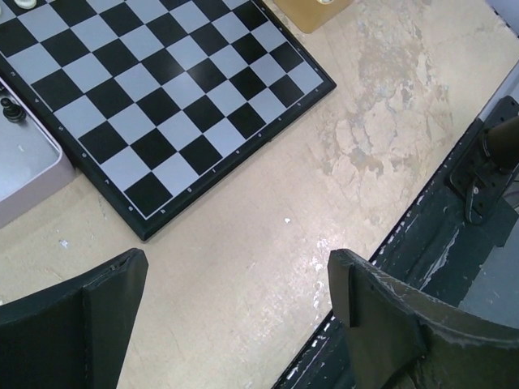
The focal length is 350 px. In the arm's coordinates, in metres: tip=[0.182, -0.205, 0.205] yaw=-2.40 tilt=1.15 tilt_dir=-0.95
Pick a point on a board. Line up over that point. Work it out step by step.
Board: pixel (162, 84)
Going straight down, the gripper lands at: (194, 284)
Gap right in the picture ≈ -0.047 m
Gap up in the picture ≈ 0.191 m
Picture right, in the arm's axes = (cos(yaw), sin(yaw)) = (cos(-2.40), sin(-2.40)) = (-0.737, -0.675)
Picture up, in the arm's axes = (-sin(yaw), cos(yaw)) = (0.675, -0.737)
Move = gap right × picture right + gap up × picture up = -0.047 × (-0.737, -0.675) + 0.191 × (0.675, -0.737) = (0.164, -0.109) m
Goal = tip + move = (0.182, -0.205) + (0.164, -0.109) = (0.346, -0.314) m
Distance to move = √(0.164² + (-0.109)²) = 0.197 m
Lined up to begin with (within 0.02 m)? 0.197 ≥ 0.02, so no
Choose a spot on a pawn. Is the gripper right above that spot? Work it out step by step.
Pawn: pixel (12, 115)
Going straight down, the gripper lands at: (194, 284)
Gap right in the picture ≈ -0.172 m
Gap up in the picture ≈ 0.140 m
Picture right, in the arm's axes = (cos(yaw), sin(yaw)) = (cos(-2.40), sin(-2.40)) = (-0.737, -0.675)
Picture up, in the arm's axes = (-sin(yaw), cos(yaw)) = (0.675, -0.737)
Move = gap right × picture right + gap up × picture up = -0.172 × (-0.737, -0.675) + 0.140 × (0.675, -0.737) = (0.221, 0.013) m
Goal = tip + move = (0.182, -0.205) + (0.221, 0.013) = (0.403, -0.192) m
Distance to move = √(0.221² + 0.013²) = 0.221 m
Lined up (within 0.02 m)? 0.221 ≥ 0.02, so no
